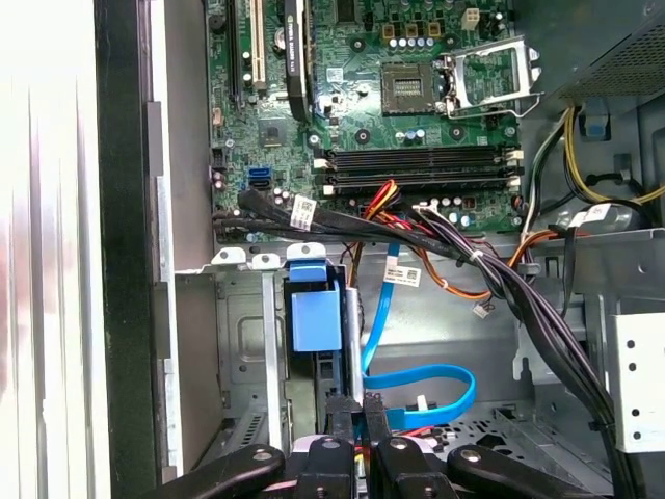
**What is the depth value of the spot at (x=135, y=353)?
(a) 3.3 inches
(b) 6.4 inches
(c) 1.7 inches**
(b)

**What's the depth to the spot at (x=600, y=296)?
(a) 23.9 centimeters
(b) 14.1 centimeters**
(a)

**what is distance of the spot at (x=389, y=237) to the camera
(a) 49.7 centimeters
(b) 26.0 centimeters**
(b)

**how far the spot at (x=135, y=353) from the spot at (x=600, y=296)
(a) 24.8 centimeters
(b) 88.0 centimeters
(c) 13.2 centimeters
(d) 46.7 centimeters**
(a)

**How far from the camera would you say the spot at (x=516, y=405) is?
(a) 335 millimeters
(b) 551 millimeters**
(a)

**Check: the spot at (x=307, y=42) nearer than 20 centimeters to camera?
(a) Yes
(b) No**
(b)

